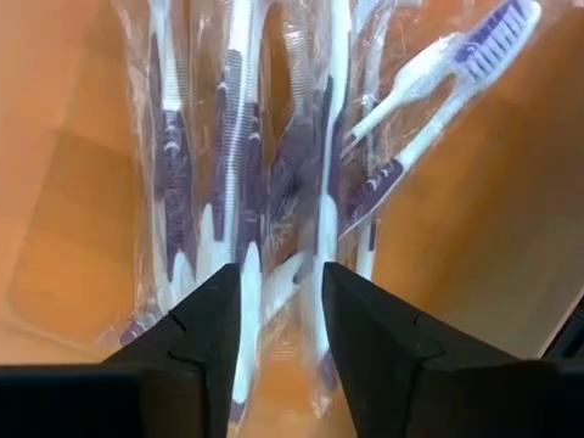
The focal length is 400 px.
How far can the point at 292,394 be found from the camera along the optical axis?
0.195m

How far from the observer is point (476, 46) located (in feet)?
0.439

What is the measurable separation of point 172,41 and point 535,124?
0.154m

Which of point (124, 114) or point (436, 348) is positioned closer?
point (436, 348)

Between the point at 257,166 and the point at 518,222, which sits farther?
the point at 518,222

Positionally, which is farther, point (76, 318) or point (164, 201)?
point (76, 318)

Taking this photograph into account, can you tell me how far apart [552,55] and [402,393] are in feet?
0.554

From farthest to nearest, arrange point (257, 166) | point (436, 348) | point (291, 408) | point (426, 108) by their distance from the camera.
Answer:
point (291, 408) > point (426, 108) > point (257, 166) > point (436, 348)

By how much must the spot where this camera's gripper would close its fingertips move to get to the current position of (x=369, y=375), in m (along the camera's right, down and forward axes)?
(0.015, 0.012, -0.032)

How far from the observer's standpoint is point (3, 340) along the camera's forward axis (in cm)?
16.7

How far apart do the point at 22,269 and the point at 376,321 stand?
15.7cm

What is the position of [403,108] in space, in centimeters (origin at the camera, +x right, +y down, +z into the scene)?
(4.0, -4.0, 14.7)

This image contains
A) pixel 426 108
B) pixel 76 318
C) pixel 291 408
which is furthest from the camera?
pixel 291 408

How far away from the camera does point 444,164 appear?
0.179 m

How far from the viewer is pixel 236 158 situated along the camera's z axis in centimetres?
12.0

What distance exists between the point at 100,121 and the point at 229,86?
6.6cm

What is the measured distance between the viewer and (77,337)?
173 millimetres

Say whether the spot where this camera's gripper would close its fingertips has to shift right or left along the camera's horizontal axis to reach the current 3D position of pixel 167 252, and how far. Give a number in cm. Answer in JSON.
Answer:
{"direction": "left", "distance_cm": 4.3}

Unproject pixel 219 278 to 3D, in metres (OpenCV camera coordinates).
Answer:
(-0.017, 0.014, 0.093)

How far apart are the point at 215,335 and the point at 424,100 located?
0.384 feet

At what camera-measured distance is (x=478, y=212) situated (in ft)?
0.613

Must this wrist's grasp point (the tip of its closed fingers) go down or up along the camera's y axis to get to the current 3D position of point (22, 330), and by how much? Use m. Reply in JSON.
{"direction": "down", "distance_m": 0.033}

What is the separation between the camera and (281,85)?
5.82 inches

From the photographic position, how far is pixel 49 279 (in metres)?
0.163

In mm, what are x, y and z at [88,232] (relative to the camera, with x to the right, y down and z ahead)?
(-87, 6, 161)

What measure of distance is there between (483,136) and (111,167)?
15.8cm

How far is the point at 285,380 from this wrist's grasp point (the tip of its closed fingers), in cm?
10.2
